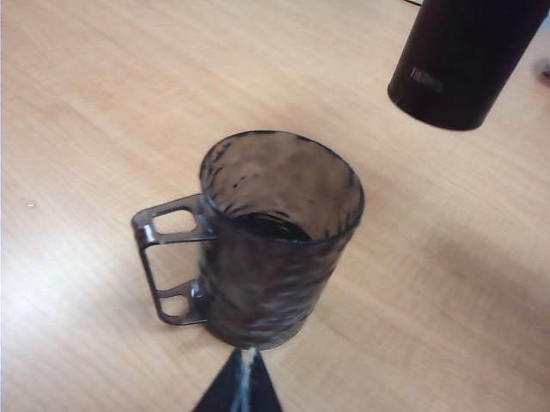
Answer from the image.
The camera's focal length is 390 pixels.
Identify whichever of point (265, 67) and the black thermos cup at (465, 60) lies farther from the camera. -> point (265, 67)
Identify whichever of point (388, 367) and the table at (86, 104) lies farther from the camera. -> the table at (86, 104)
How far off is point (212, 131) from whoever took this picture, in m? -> about 0.352 m
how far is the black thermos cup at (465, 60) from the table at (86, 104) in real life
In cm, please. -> about 29.8 cm
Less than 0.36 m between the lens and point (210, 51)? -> no
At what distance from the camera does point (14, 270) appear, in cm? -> about 22.1 cm
